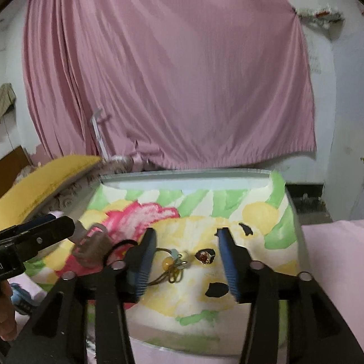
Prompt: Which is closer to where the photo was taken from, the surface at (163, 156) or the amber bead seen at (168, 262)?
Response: The amber bead seen at (168, 262).

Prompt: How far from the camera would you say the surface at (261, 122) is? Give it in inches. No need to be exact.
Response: Approx. 37 in.

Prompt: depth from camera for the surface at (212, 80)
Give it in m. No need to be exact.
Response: Approx. 0.89 m.

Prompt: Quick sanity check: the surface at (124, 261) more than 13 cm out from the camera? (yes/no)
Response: No.

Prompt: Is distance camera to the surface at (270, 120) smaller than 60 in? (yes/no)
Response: Yes.

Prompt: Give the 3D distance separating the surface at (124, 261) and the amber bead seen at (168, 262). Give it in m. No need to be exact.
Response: Approx. 0.10 m.

